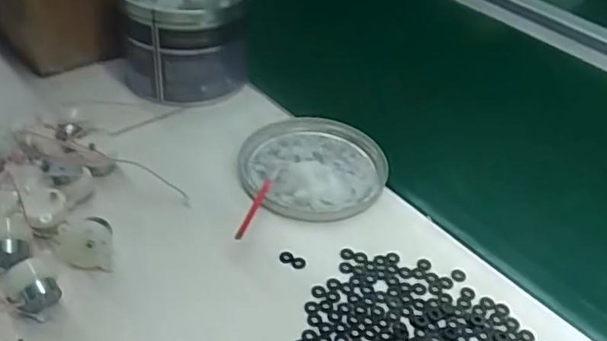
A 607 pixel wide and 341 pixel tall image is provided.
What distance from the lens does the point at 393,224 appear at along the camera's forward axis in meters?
0.478

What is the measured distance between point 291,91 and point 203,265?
0.530m

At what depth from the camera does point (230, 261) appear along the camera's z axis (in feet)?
1.467

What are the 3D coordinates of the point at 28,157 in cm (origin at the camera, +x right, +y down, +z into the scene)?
(-21.7, -1.0, 46.6)

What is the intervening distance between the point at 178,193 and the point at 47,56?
0.744 feet

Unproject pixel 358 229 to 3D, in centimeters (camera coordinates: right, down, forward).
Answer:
(4.4, 4.7, 47.3)

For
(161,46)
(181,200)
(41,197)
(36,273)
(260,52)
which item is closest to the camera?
(36,273)

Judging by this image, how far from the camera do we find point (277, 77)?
2.882 feet

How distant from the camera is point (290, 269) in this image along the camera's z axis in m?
0.439

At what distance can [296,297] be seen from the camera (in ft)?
1.366

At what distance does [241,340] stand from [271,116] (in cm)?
24.4

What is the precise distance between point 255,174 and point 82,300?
17.9 cm

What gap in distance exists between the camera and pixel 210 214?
48.0 centimetres

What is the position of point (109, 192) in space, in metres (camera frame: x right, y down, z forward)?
(-0.160, 0.018, 0.488)

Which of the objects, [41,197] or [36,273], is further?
[41,197]

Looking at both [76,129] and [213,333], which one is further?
[76,129]

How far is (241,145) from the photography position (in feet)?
1.738

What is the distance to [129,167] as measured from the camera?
483mm

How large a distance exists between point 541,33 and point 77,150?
597 millimetres

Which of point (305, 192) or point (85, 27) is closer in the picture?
point (305, 192)

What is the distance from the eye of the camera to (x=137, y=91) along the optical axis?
57.3 cm

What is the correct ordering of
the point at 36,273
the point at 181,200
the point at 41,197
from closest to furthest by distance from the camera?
the point at 36,273, the point at 41,197, the point at 181,200
